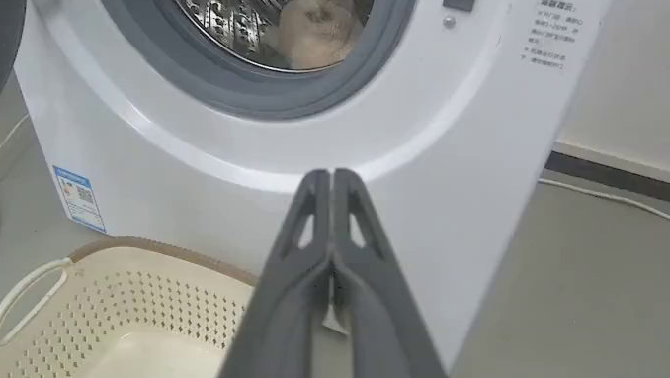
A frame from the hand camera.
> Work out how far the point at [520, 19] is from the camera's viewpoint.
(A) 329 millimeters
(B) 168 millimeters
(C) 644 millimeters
(A)
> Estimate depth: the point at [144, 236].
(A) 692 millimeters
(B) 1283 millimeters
(A)
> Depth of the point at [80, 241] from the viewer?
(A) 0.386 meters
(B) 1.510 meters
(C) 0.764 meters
(C)
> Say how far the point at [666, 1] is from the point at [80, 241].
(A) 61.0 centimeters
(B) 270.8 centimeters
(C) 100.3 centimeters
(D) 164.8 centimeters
(C)
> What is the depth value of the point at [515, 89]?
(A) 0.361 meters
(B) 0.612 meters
(A)
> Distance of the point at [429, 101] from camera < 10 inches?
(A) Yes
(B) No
(B)
